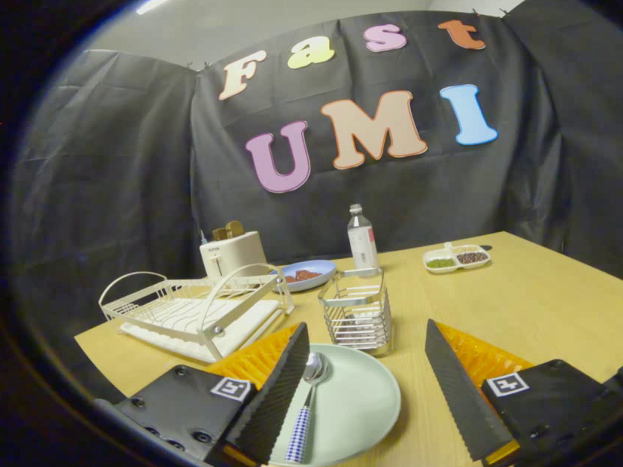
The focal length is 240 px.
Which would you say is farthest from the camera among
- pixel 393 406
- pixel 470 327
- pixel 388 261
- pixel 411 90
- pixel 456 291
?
pixel 411 90

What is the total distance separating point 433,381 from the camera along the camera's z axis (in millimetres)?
172

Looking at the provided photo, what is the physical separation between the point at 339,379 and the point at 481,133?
91.3 centimetres

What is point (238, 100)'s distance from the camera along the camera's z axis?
989 millimetres

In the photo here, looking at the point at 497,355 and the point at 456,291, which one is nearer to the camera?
the point at 497,355

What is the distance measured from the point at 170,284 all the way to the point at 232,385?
0.664 meters

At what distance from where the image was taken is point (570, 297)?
0.180 m

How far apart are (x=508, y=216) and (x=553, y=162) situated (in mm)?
308

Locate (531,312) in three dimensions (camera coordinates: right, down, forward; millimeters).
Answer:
(275, 124, 202)

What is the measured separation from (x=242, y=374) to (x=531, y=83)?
1.180 metres

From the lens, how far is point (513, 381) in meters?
0.048

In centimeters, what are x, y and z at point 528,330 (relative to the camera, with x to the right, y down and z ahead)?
(23.9, 13.5, 17.5)

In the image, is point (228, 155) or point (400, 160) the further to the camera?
point (228, 155)

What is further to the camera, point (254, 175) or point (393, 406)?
point (254, 175)

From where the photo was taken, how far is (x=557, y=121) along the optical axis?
1.450 ft

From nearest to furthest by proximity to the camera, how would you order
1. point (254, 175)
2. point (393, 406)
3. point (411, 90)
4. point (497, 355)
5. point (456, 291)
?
point (497, 355)
point (393, 406)
point (456, 291)
point (411, 90)
point (254, 175)

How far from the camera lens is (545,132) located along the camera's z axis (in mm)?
483

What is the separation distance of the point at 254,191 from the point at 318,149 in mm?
348

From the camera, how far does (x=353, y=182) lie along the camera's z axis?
886 mm

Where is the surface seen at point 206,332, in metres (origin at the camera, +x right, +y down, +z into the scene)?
(-0.121, 0.119, 0.227)

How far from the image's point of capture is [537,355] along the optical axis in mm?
132

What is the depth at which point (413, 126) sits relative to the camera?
29.37 inches

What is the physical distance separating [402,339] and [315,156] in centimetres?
82.5
